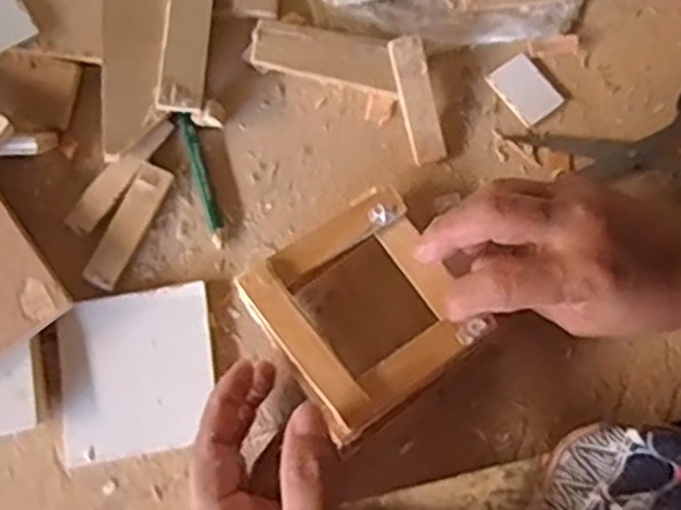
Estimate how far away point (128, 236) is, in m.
0.44
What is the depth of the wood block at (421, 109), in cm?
44.8
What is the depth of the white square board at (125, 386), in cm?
41.7
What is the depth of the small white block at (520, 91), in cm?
46.0
